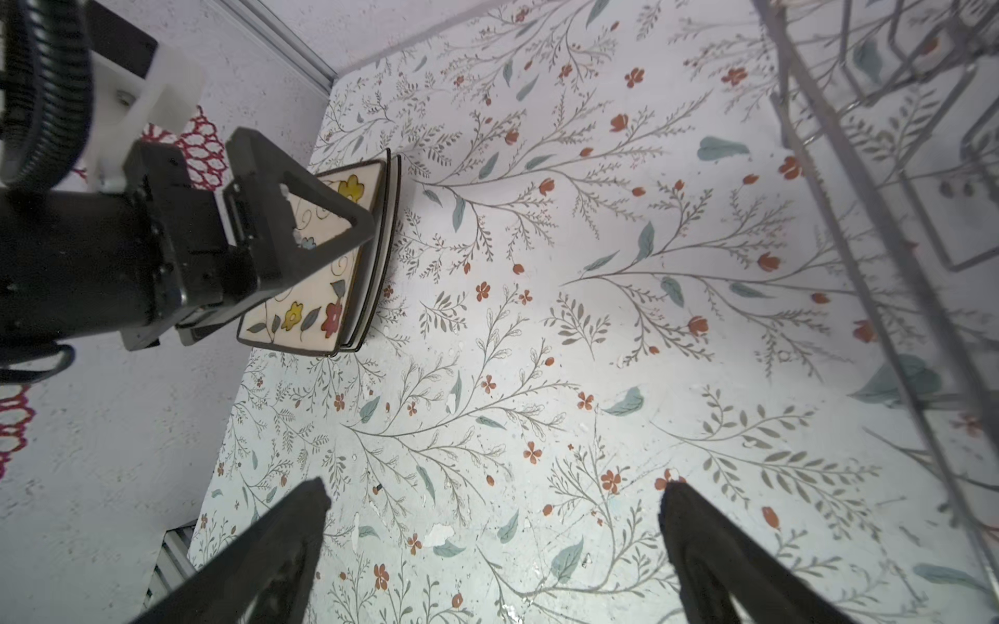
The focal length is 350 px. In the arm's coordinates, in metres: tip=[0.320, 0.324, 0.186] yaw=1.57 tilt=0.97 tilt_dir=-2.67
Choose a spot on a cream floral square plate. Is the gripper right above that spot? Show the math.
Cream floral square plate: pixel (293, 323)
Spot straight below the gripper: (633, 467)
Error right in the picture ≈ -0.346 m
Error up in the picture ≈ 0.137 m
Picture right, in the arm's axes = (cos(yaw), sin(yaw)) = (cos(1.57), sin(1.57)) = (0.001, 1.000)
Picture up, in the arm's axes = (-sin(yaw), cos(yaw)) = (-1.000, 0.001)
Move = error right * picture right + error up * picture up = -0.346 * (0.001, 1.000) + 0.137 * (-1.000, 0.001) = (-0.137, -0.346) m
Goal = tip + move = (0.320, 0.324) + (-0.137, -0.346) = (0.183, -0.022) m
Distance to move = sqrt((-0.137)^2 + (-0.346)^2) = 0.372 m
Lined up (within 0.02 m)? 0.372 >= 0.02, so no
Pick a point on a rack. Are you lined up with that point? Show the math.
Rack: pixel (907, 72)
Spot straight below the gripper: (633, 467)
Error right in the picture ≈ 0.181 m
Error up in the picture ≈ 0.201 m
Picture right, in the arm's axes = (cos(yaw), sin(yaw)) = (cos(1.57), sin(1.57)) = (0.001, 1.000)
Picture up, in the arm's axes = (-sin(yaw), cos(yaw)) = (-1.000, 0.001)
Move = error right * picture right + error up * picture up = 0.181 * (0.001, 1.000) + 0.201 * (-1.000, 0.001) = (-0.201, 0.181) m
Goal = tip + move = (0.320, 0.324) + (-0.201, 0.181) = (0.119, 0.505) m
Distance to move = sqrt((-0.201)^2 + 0.181^2) = 0.270 m
Lined up (within 0.02 m)? 0.270 >= 0.02, so no
